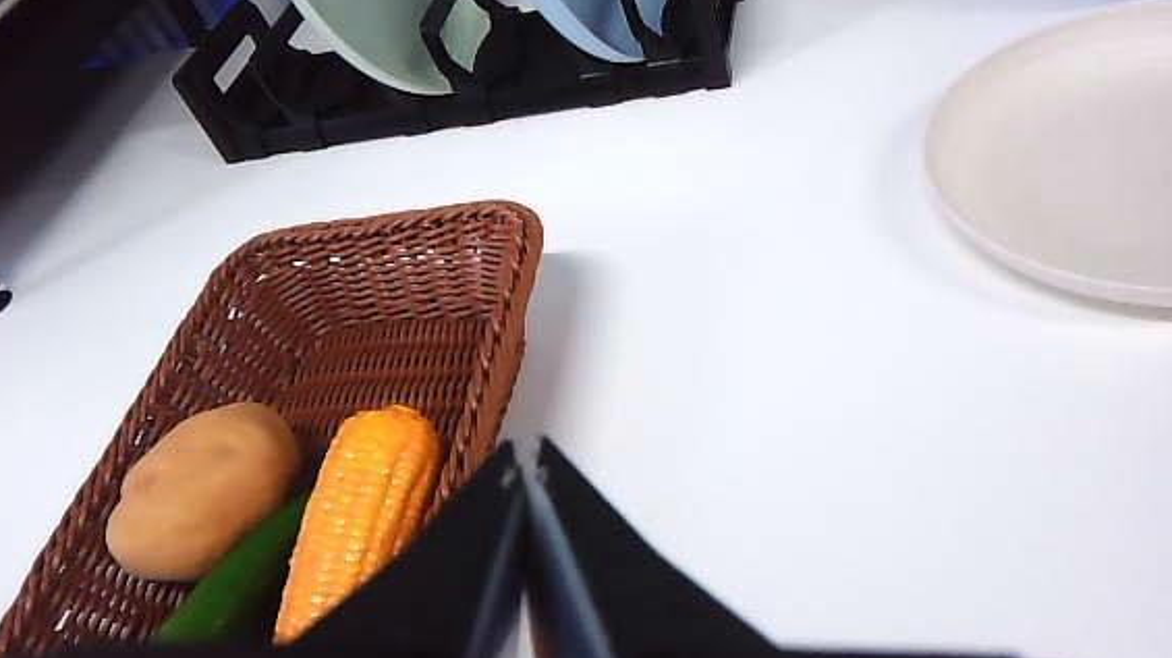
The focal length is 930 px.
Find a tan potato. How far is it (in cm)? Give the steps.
Location: (222, 472)
Opposite edges: (157, 442), (239, 535)
Span in the image = √((239 - 157)² + (535 - 442)²) = 124 px
Physical span ≈ 5.5 cm
Distance = focal length × physical span / span in the image = 930 × 5.5 / 124 = 41.2 cm
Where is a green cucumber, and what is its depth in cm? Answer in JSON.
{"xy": [231, 598], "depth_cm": 37.3}
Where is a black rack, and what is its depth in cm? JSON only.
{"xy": [295, 100], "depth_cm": 73.2}
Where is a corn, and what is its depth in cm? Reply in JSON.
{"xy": [370, 499], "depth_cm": 36.2}
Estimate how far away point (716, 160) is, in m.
0.56
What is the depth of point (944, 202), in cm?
43.3
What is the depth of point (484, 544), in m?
0.10
